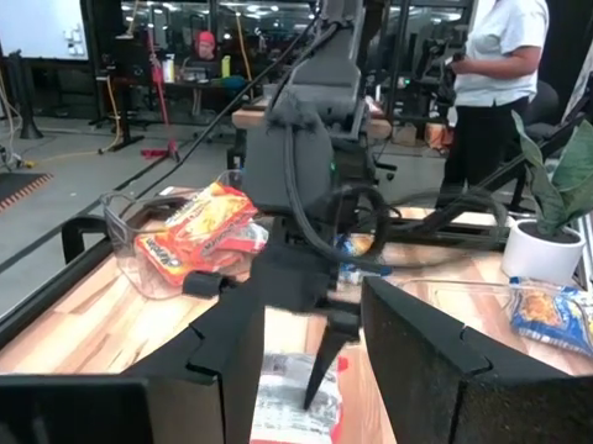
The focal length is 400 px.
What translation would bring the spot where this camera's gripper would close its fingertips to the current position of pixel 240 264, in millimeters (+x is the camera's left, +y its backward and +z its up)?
(90, -495, -45)

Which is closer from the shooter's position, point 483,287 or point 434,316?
point 434,316

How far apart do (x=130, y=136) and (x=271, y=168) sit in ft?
15.708

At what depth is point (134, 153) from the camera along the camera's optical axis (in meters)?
4.242

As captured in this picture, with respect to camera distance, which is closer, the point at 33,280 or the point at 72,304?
the point at 72,304

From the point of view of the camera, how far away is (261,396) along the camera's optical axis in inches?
14.97

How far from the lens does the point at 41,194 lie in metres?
3.079

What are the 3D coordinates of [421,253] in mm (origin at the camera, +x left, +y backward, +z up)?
(-212, -690, -54)

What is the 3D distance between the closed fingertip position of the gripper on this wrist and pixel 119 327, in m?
0.435

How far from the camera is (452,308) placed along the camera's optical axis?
0.550 metres

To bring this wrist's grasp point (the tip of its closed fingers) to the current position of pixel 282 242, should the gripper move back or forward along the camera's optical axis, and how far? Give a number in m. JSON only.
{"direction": "forward", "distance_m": 0.189}

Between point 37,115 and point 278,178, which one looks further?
point 37,115

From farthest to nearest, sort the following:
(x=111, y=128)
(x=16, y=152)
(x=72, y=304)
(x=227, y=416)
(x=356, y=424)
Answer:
(x=111, y=128) → (x=16, y=152) → (x=72, y=304) → (x=356, y=424) → (x=227, y=416)

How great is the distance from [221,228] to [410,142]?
449.6 cm

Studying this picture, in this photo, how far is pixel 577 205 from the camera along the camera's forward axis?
57.2 cm

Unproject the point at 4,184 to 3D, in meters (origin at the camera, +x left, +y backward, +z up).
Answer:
(2.423, -3.166, 0.313)

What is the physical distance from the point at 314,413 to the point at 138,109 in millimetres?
4867

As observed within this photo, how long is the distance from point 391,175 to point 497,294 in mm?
3310

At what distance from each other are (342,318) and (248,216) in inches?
12.49

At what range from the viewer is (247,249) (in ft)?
2.001

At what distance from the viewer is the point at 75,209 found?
284.9 cm

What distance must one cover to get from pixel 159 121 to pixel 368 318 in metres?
5.007

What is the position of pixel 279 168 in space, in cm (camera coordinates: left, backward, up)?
(1.2, -27.7, 3.7)

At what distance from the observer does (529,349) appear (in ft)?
1.587

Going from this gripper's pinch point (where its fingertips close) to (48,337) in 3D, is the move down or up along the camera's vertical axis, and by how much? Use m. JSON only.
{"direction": "down", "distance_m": 0.113}

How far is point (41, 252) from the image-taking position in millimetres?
2267

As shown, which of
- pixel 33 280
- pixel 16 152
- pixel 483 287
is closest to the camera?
pixel 483 287
